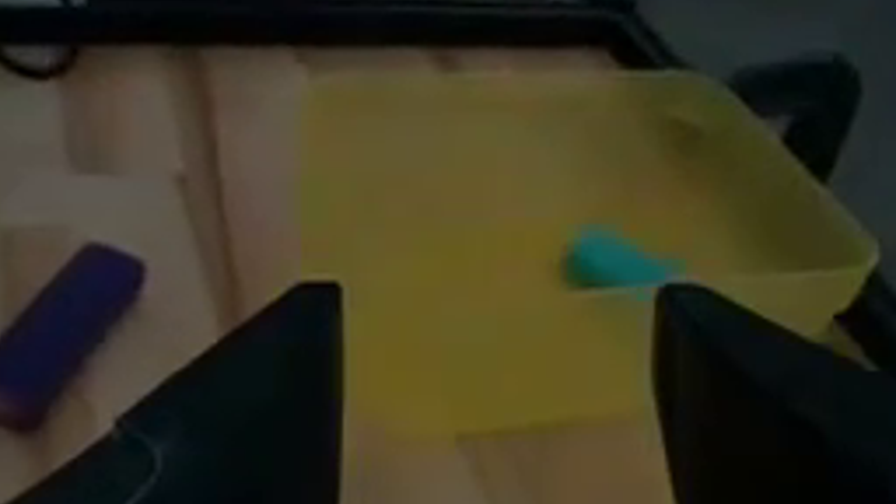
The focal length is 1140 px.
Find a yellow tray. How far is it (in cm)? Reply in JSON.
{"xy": [467, 166], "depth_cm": 46.1}
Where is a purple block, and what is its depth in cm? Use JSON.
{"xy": [40, 355], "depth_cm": 35.3}
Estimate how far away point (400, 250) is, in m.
0.444
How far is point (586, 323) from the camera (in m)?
0.355
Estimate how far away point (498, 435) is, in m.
0.377
